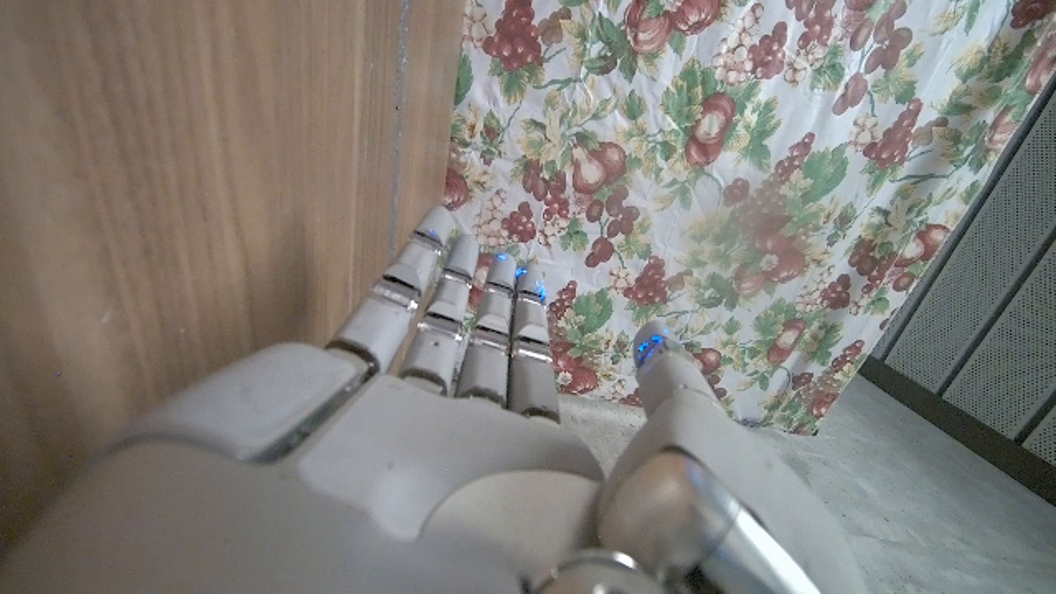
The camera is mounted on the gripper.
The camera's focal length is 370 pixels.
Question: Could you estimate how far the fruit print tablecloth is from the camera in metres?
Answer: 0.594

